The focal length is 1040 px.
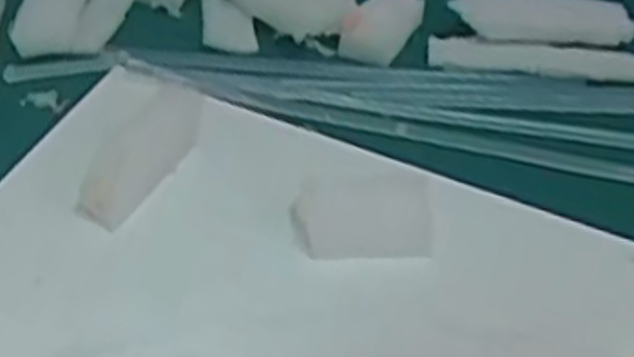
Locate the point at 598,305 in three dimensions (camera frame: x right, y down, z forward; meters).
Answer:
(0.122, 0.055, 0.469)

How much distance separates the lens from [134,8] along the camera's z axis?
0.612 m

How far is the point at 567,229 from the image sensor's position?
19.55 inches

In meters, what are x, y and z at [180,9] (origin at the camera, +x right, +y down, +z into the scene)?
(-0.082, -0.101, 0.620)

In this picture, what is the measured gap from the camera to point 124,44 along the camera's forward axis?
0.579 m

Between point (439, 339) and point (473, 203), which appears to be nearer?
point (439, 339)

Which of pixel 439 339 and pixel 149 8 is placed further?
pixel 149 8

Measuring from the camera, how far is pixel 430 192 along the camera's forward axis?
50.2cm

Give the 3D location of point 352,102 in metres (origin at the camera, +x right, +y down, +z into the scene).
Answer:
(0.019, -0.041, 0.562)

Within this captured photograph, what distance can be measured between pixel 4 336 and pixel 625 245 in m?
0.280

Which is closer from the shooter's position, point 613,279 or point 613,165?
point 613,279

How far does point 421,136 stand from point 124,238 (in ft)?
0.569

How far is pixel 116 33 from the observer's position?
0.586m

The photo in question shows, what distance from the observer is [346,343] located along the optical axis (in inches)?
17.37

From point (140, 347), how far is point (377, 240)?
11.8cm

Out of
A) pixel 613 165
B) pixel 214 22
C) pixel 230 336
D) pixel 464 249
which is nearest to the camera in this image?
pixel 230 336

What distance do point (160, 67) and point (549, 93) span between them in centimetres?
21.3

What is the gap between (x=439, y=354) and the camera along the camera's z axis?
0.442 metres

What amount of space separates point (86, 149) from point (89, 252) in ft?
0.197

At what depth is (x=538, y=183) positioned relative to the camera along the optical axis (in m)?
0.531

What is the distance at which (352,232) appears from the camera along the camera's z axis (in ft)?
1.568

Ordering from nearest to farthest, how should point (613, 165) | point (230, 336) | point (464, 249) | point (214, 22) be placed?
1. point (230, 336)
2. point (464, 249)
3. point (613, 165)
4. point (214, 22)

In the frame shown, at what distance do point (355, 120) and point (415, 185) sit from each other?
2.71 inches
